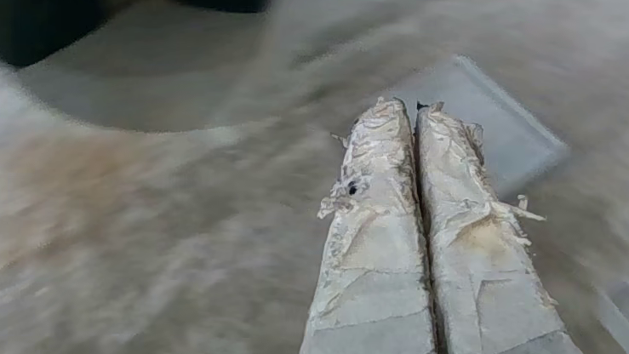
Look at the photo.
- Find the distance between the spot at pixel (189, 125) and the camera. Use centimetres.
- roughly 99.6 centimetres
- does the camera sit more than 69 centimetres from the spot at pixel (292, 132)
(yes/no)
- yes
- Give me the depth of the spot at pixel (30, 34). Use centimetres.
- roughly 112.8 centimetres
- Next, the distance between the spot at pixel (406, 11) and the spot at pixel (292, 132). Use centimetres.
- roughly 34.0 centimetres
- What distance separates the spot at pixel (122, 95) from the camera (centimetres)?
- roughly 107.9 centimetres
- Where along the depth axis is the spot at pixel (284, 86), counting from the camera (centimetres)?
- roughly 99.4 centimetres
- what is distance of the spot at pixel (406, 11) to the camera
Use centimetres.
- roughly 103.4 centimetres
